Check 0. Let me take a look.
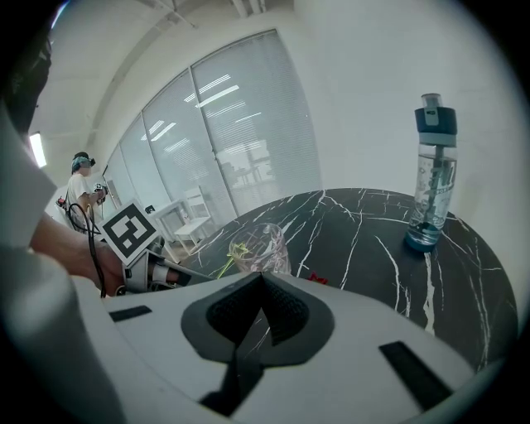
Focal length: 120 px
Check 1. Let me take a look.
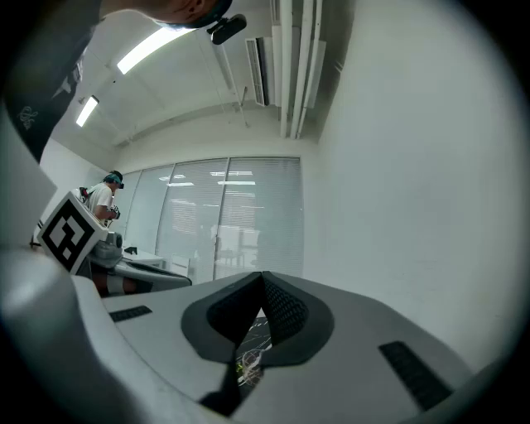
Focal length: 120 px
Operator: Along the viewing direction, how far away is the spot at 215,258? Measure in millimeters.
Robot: about 1512mm
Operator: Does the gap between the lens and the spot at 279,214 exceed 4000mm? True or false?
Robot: false
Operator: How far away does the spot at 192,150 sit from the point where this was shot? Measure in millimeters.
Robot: about 2025mm
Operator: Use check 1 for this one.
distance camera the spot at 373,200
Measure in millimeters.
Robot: about 627mm
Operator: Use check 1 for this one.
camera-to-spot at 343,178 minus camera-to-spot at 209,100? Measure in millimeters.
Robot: about -699mm
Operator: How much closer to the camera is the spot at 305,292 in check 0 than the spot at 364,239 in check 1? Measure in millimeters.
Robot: 616mm
